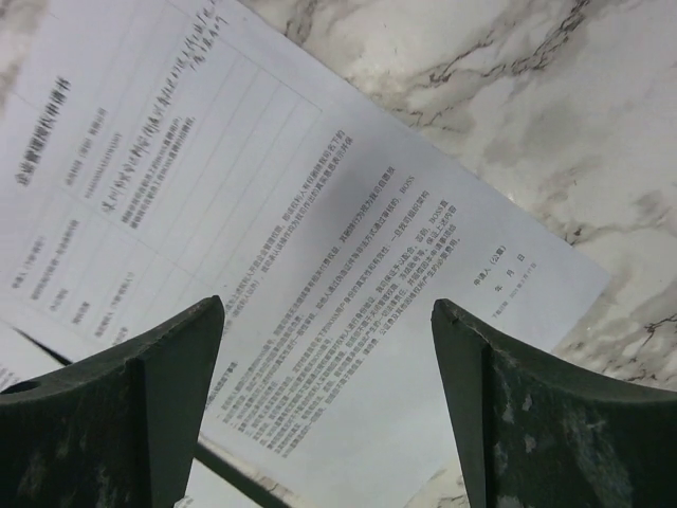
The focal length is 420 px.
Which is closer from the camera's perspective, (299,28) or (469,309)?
(299,28)

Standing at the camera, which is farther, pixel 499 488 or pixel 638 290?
pixel 638 290

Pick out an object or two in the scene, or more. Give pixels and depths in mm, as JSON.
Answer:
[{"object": "files", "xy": [348, 318], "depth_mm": 220}]

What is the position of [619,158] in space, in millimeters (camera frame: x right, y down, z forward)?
(130, -46, 191)

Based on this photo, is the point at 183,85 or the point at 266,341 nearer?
the point at 183,85

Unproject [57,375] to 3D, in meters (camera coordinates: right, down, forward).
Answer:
(-0.058, 0.024, 0.084)

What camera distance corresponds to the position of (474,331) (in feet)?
0.352

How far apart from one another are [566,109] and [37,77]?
251mm

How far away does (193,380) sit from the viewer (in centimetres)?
12.2

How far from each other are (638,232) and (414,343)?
0.122 meters

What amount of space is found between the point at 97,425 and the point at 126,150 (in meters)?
0.166

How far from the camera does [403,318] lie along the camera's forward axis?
0.217 metres

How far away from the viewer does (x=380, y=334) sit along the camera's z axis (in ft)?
0.724

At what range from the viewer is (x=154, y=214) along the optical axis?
21.2 cm

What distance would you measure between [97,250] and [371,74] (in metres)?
0.167

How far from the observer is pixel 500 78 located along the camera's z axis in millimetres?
186

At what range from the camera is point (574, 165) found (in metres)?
0.193

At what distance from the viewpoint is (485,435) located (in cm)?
9.6
